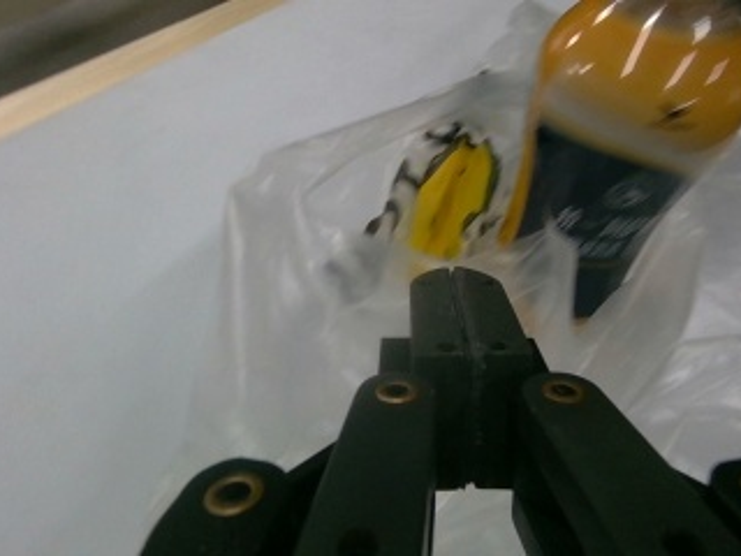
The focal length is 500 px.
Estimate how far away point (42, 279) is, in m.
0.234
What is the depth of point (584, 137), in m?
0.136
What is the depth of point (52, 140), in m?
0.289
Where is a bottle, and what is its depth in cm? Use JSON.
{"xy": [642, 93], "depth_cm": 12.4}
